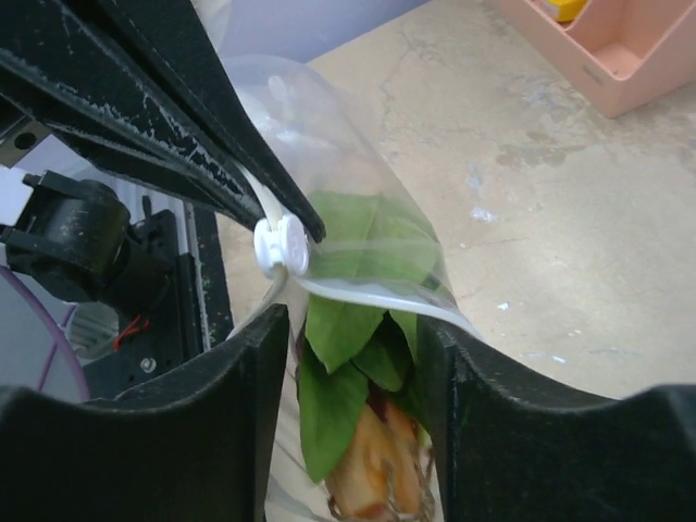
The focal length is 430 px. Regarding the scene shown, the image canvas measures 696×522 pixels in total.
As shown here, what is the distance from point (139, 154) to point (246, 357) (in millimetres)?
66

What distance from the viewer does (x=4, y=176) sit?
30.6cm

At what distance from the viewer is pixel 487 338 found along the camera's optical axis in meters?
0.323

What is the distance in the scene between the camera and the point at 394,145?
442 millimetres

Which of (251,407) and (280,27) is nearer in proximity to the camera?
(251,407)

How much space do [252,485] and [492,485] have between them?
0.057 m

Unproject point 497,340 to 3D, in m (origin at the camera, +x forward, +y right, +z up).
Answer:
(0.320, 0.107, -0.056)

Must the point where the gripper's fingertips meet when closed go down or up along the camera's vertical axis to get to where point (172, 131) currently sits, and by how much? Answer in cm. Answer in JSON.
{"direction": "up", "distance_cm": 4.8}

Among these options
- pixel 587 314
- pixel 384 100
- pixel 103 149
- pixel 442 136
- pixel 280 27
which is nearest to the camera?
pixel 103 149

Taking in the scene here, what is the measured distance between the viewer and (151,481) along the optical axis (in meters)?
0.058

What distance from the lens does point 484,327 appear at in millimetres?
328

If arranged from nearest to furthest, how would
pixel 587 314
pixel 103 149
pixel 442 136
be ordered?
pixel 103 149 → pixel 587 314 → pixel 442 136

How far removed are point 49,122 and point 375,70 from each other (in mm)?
449

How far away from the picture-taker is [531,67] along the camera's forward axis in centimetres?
43.4

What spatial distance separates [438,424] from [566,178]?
31.8 centimetres

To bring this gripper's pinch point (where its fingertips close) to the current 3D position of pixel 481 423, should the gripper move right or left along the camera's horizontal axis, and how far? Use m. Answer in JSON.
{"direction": "right", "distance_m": 0.024}

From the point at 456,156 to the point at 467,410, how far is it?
36.0 cm

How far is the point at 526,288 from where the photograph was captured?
33.1 centimetres

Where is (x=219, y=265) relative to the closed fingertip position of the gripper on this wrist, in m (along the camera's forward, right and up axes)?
(0.295, -0.141, 0.017)

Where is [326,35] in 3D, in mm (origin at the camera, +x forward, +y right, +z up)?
(569, -38, 311)

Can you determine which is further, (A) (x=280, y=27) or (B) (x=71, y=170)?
(B) (x=71, y=170)

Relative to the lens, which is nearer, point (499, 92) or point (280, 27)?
point (499, 92)

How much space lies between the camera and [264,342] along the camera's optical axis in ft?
0.370

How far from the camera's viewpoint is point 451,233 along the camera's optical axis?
375mm

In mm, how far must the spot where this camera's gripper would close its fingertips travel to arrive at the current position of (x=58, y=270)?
284

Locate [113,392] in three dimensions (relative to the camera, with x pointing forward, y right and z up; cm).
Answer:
(39.4, -22.5, -11.7)

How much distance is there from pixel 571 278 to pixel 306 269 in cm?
27.1
